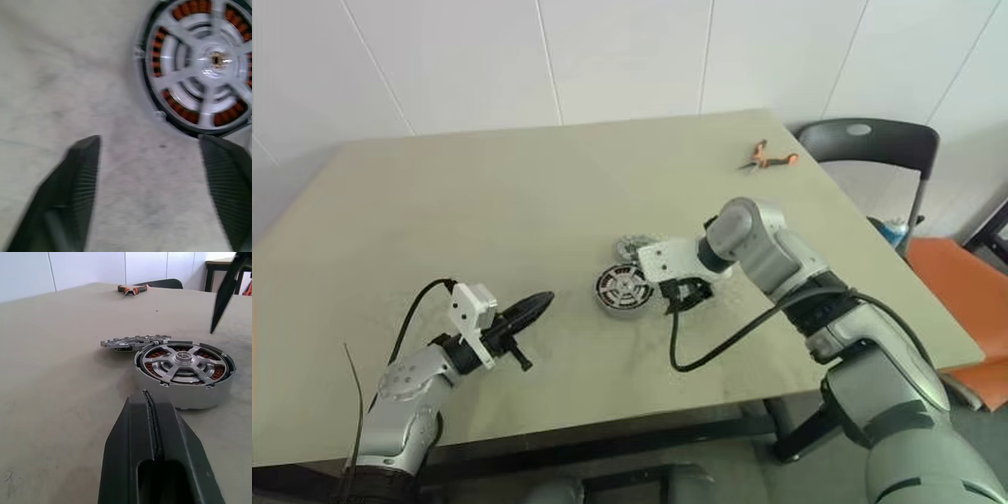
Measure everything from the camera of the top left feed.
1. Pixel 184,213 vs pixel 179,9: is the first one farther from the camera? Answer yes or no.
yes
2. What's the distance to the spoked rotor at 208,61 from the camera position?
About 13.1cm from the camera.
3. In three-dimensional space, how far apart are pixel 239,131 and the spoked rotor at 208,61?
Roughly 5.4cm in a straight line.
